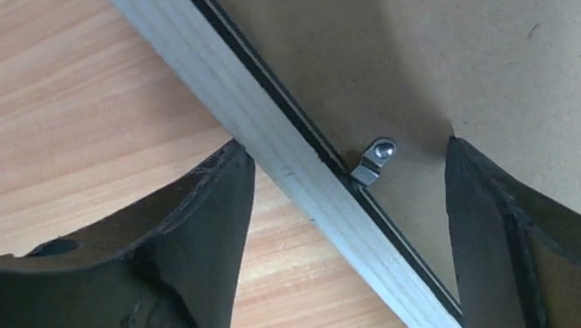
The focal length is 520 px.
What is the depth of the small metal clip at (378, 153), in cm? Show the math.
True span ≈ 1.6 cm
Opposite edges: (359, 181), (389, 138)
Apparent span = √((389 − 359)² + (181 − 138)²) = 52 px
Depth = focal length × true span ÷ apparent span = 520 × 1.6 ÷ 52 = 16.0 cm
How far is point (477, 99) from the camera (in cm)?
14.9
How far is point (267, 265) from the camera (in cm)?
18.4
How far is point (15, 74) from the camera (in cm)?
14.1
